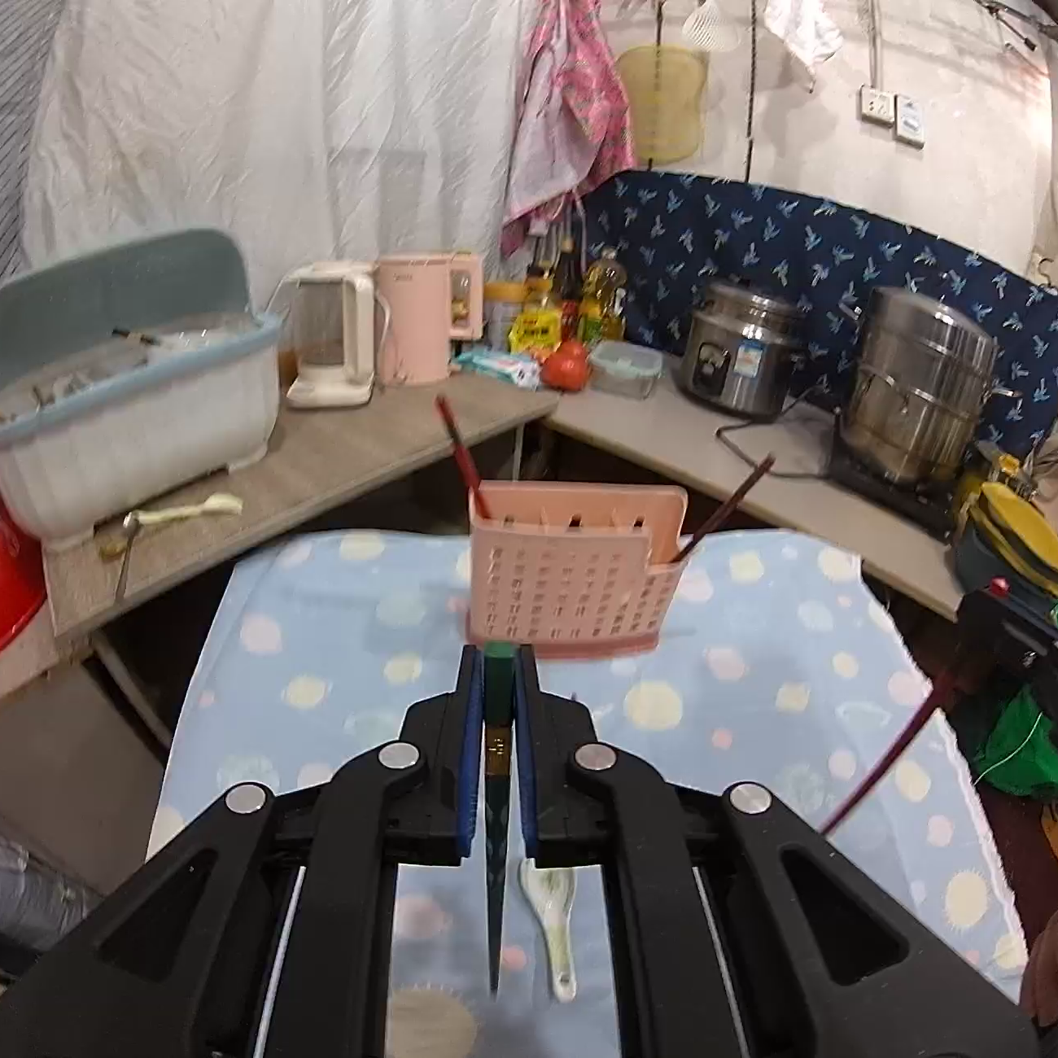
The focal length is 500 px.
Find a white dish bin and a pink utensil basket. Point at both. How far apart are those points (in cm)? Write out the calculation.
White dish bin: pixel (92, 424), depth ≈ 38.4 cm
Pink utensil basket: pixel (571, 570), depth ≈ 39.3 cm
Gap across the image ≈ 49.8 cm
Depth gap = 39.3 − 38.4 = 0.9 cm
Distance = √(gap across the image² + depth gap²) = √(49.8² + 0.9²) = 49.8 cm
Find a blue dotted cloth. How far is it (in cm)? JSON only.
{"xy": [780, 677], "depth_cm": 42.7}
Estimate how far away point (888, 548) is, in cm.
59.4
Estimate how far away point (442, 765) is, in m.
0.075
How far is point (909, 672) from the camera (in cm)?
40.5
